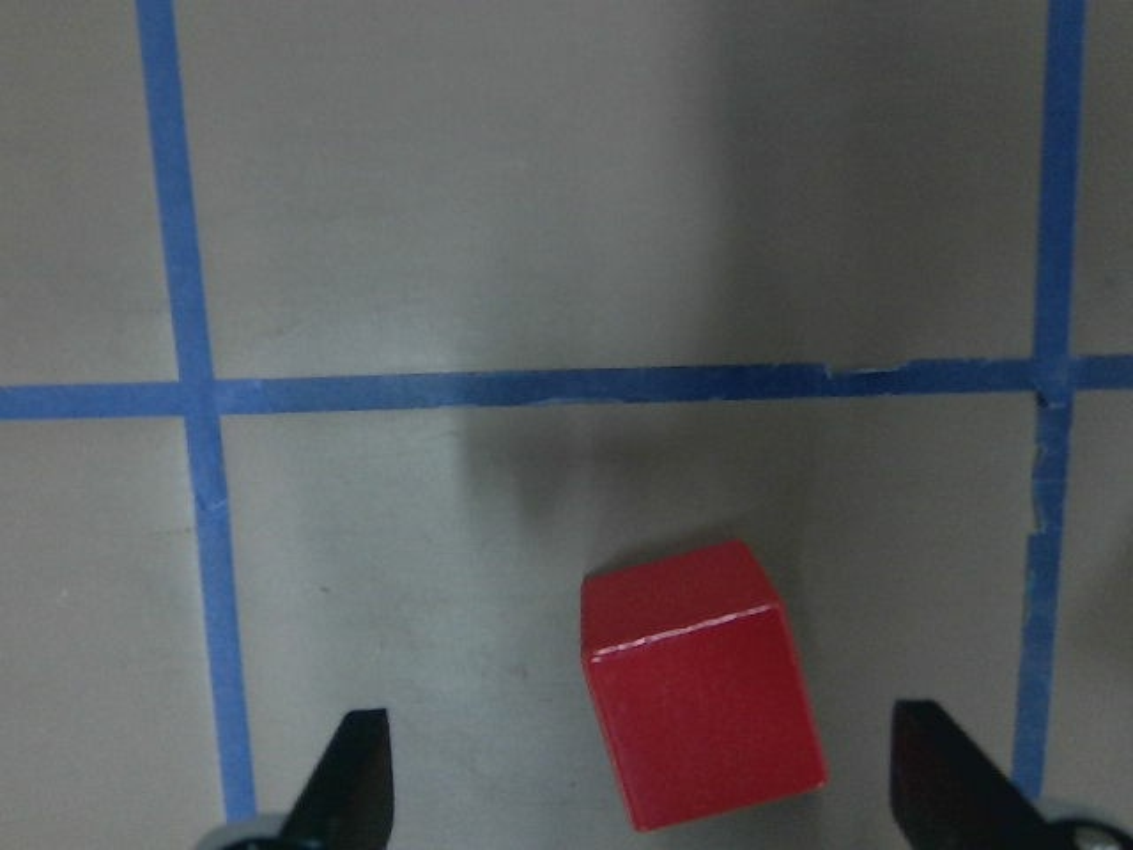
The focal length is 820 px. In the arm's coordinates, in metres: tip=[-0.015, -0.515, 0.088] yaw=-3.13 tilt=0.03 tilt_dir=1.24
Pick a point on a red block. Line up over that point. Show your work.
Red block: at (701, 709)
Going straight down, the gripper lands at: (626, 656)
Offset right in the image ≈ 0.018 m
Offset up in the image ≈ -0.013 m
Image right, in the arm's axes = (cos(yaw), sin(yaw)) = (cos(-3.13), sin(-3.13)) = (-1.000, -0.012)
Image up, in the arm's axes = (-sin(yaw), cos(yaw)) = (0.012, -1.000)
Move = offset right × image right + offset up × image up = 0.018 × (-1.000, -0.012) + (-0.013) × (0.012, -1.000) = (-0.018, 0.013) m
Target = tip + move = (-0.015, -0.515) + (-0.018, 0.013) = (-0.033, -0.502) m
Length of the move = √((-0.018)² + 0.013²) = 0.022 m
Lined up already (within 0.02 m)? 0.022 ≥ 0.02, so no
